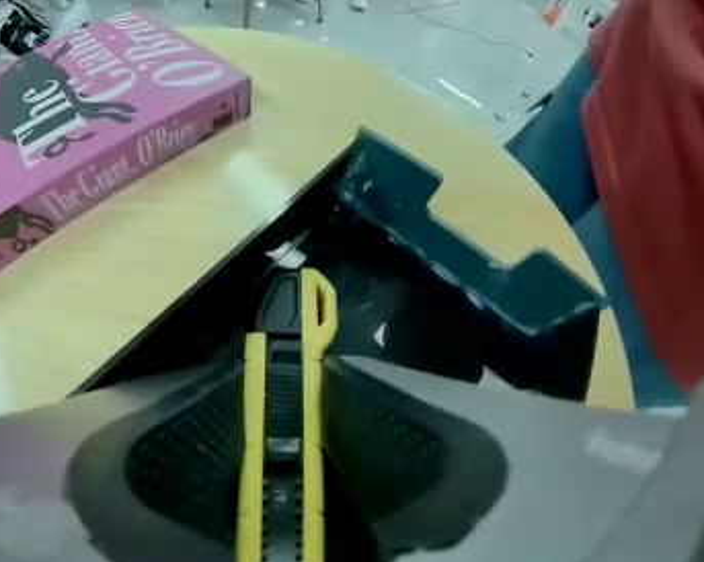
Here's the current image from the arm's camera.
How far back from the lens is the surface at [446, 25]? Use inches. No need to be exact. It's roughly 73 in from the lens.
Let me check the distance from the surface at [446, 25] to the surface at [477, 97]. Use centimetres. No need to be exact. Just about 89 cm.
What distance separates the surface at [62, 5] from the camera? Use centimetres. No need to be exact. It's about 99 cm away.
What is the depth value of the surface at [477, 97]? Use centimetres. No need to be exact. About 159 cm.
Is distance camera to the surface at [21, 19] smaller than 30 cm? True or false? False.
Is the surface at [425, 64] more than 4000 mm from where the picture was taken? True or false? False.
